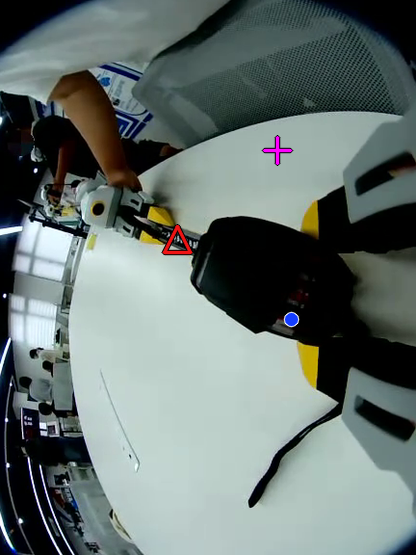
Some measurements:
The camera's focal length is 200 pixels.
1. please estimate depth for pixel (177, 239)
26.1 cm.
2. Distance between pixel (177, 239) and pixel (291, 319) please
21.4 cm.
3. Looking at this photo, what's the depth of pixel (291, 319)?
6.9 cm.
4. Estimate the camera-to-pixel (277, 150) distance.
18.2 cm.
